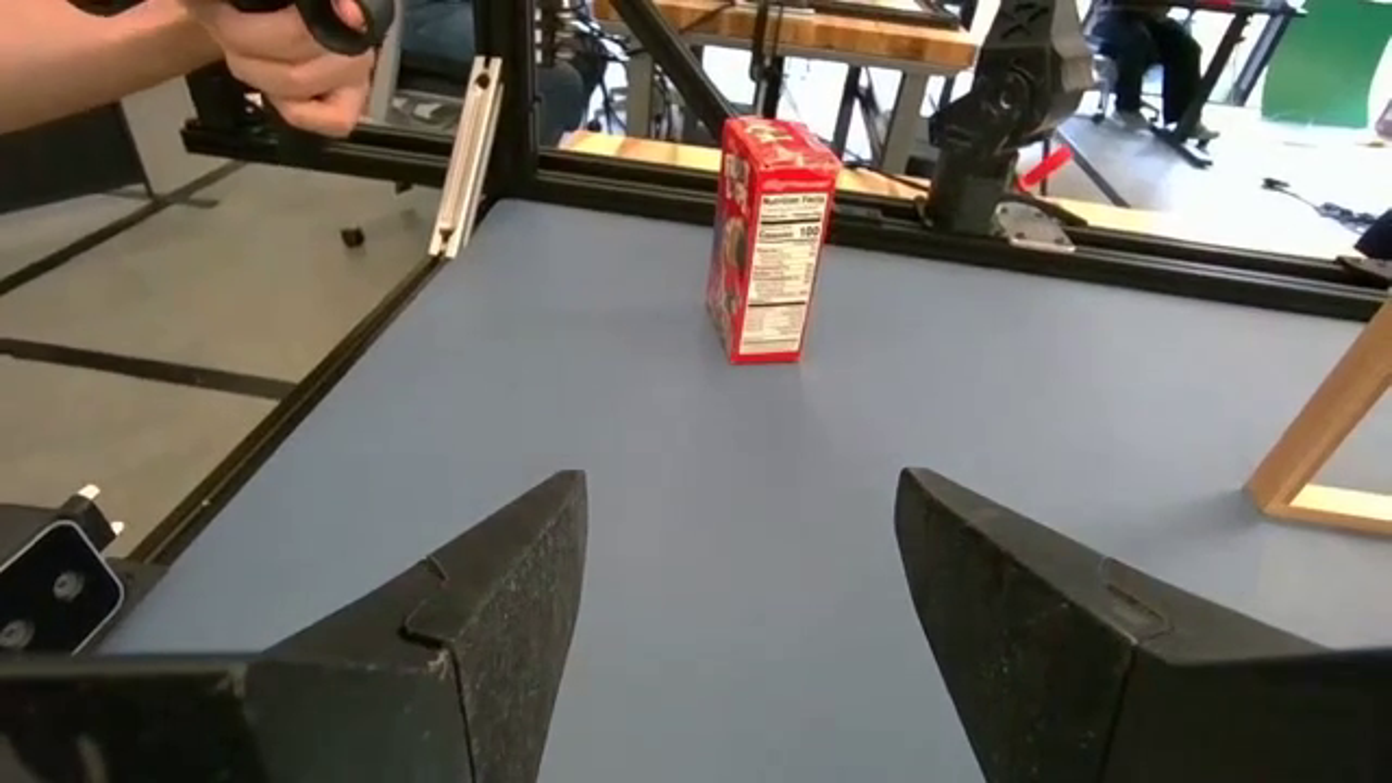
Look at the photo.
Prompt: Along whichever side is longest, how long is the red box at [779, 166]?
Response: It measures roughly 13.2 cm.

